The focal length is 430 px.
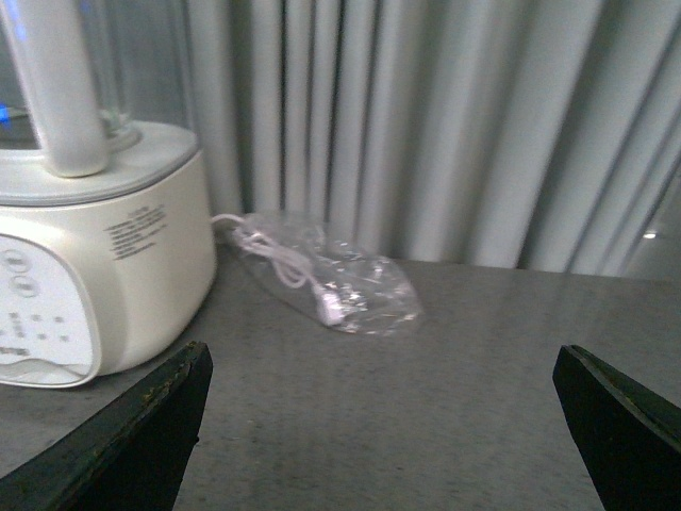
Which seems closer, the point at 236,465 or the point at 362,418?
the point at 236,465

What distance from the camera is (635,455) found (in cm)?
7.5

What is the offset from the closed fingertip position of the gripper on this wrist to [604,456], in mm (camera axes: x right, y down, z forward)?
(44, 16, -18)

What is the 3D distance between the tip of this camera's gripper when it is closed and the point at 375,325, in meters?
0.33

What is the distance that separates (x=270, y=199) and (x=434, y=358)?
0.27m

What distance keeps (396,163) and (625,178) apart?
0.27 m

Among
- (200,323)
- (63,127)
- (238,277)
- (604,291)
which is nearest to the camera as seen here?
(63,127)

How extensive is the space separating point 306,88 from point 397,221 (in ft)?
0.68

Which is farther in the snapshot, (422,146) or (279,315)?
(422,146)

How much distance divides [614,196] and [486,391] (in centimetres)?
31.7

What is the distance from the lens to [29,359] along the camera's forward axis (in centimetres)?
30.1

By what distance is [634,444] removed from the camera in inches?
2.95

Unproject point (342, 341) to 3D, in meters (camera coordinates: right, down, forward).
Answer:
(0.001, 0.080, 0.423)

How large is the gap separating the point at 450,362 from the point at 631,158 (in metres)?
0.33

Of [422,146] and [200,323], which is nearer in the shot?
[200,323]

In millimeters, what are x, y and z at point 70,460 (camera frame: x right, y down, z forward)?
(-41, 30, 63)

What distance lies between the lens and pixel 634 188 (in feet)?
1.66

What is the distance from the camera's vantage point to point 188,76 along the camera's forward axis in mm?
457

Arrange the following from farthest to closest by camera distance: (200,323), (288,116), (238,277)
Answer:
(238,277), (288,116), (200,323)

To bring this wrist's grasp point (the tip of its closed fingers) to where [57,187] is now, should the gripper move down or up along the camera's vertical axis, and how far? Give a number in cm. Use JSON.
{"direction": "up", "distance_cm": 6.8}

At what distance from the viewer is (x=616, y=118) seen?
46.6 centimetres

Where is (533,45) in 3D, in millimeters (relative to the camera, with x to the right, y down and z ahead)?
(206, -231, 450)

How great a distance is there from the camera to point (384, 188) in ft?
1.72

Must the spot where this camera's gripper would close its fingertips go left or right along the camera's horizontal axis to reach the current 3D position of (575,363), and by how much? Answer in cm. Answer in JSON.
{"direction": "right", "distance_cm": 4.3}

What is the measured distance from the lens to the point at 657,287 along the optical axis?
56.4cm

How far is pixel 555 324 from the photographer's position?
1.565 feet

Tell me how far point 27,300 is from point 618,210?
613 mm
